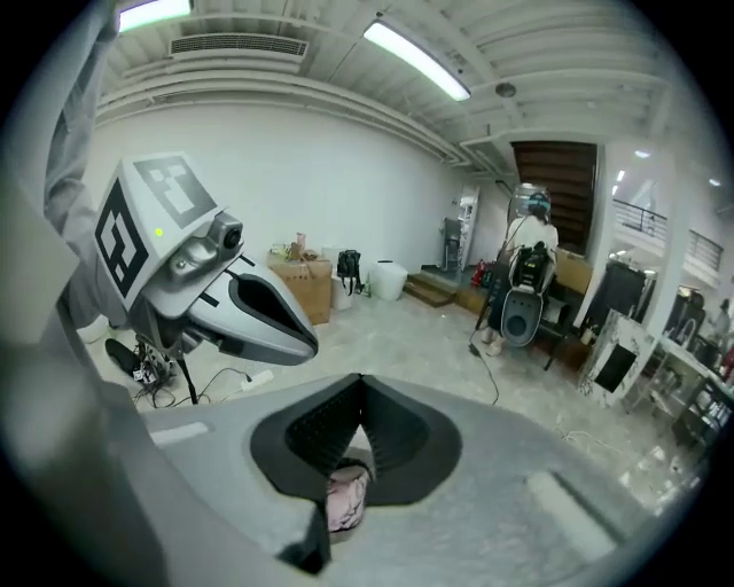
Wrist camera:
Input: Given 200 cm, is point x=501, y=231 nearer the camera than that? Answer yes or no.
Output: no
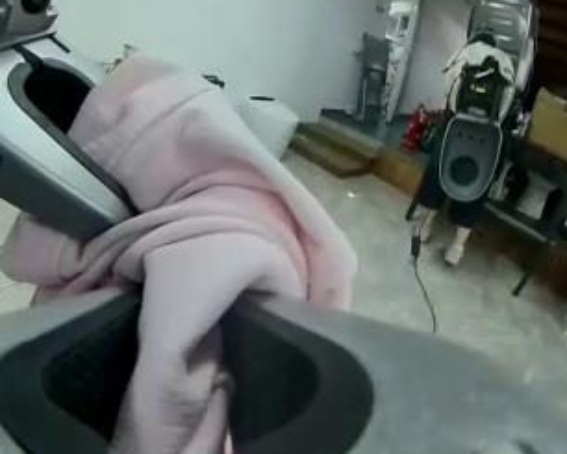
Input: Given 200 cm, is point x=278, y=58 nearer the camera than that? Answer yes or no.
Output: no
